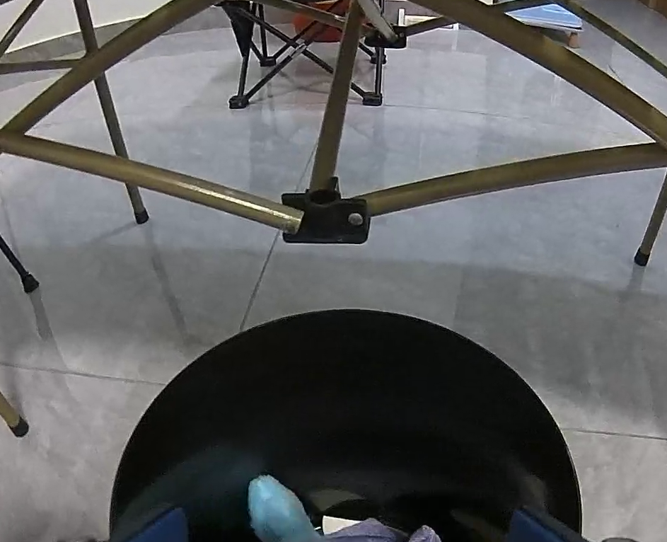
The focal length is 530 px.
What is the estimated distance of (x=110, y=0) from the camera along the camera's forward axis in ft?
5.781

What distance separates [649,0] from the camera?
2822 millimetres

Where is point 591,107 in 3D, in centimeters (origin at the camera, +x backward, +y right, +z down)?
(-120.5, 64.9, -45.4)

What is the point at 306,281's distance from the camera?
72.1 centimetres

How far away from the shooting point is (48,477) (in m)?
0.509

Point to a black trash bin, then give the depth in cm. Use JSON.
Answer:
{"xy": [349, 413], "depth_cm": 34.2}

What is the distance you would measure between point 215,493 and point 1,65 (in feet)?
1.686

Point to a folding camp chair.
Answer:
[293,45]

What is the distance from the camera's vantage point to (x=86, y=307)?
2.353ft

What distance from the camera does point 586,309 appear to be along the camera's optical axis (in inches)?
26.14

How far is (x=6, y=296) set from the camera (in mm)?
761

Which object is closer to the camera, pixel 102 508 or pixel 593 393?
pixel 102 508

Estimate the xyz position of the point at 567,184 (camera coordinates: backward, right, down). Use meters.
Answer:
(-0.909, 0.429, -0.179)

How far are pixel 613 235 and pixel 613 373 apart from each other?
310mm

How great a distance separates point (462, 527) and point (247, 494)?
0.158 m

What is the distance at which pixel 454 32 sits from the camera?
1.669 metres

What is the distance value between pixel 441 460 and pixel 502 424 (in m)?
0.082

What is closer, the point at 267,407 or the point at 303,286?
the point at 267,407

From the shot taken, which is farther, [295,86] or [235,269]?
[295,86]
